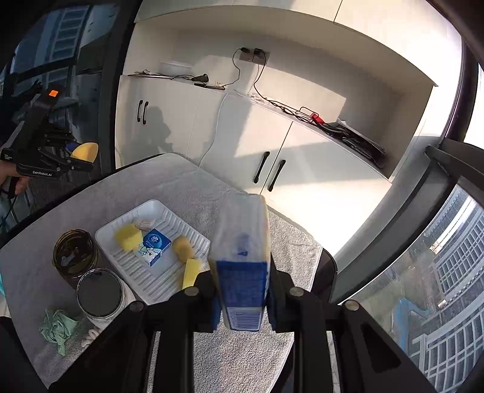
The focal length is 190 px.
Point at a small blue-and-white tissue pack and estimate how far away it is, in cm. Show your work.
Position in the image: (239, 254)
Edge pixels: (208, 261), (269, 261)
Apparent size = 269 - 208 = 61 px
Physical size: about 2.4 cm
Distance from the camera = focal length * physical size / apparent size = 190 * 2.4 / 61 = 7.5 cm
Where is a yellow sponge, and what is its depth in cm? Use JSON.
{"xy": [128, 236], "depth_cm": 32.1}
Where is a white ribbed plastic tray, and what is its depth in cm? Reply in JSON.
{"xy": [155, 283], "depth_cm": 31.7}
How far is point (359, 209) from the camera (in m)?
0.543
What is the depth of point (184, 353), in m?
0.044
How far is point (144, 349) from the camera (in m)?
0.048
